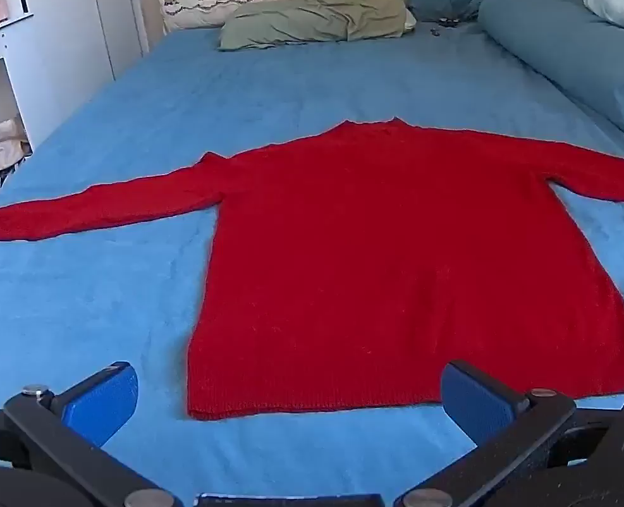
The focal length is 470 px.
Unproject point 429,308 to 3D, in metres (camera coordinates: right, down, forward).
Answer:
(0.107, 0.049, 0.421)

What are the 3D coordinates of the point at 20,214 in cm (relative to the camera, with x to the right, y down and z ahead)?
(-44.8, -6.3, 63.1)

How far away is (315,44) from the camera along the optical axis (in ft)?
4.448

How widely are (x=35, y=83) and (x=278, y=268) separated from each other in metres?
1.122

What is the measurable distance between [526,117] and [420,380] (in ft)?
2.087

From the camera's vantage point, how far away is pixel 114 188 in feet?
2.227

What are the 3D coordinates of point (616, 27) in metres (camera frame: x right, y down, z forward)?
(0.628, -0.465, 0.743)

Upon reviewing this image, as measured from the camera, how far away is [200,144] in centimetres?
79.3

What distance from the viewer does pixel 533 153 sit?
654 mm

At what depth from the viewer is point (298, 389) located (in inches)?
14.32

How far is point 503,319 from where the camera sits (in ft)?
1.315

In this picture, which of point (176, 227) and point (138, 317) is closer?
point (138, 317)

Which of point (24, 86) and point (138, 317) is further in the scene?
point (24, 86)

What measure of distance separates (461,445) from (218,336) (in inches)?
8.96

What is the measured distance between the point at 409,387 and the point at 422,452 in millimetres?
57

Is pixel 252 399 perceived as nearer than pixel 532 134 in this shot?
Yes

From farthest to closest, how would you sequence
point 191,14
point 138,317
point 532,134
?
1. point 191,14
2. point 532,134
3. point 138,317

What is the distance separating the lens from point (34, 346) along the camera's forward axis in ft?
1.383

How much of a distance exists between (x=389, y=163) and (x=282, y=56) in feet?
2.481

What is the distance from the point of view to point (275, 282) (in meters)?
0.470

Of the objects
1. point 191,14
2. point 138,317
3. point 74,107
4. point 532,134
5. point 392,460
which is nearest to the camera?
point 392,460

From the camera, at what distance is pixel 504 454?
73 millimetres

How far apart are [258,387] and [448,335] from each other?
0.166m
